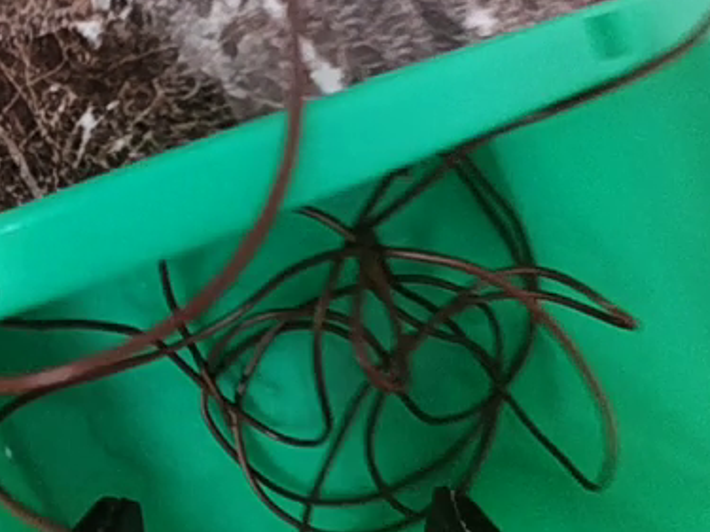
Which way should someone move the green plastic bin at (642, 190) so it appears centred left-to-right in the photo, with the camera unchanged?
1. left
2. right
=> 1
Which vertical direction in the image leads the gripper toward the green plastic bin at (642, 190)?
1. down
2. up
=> 2
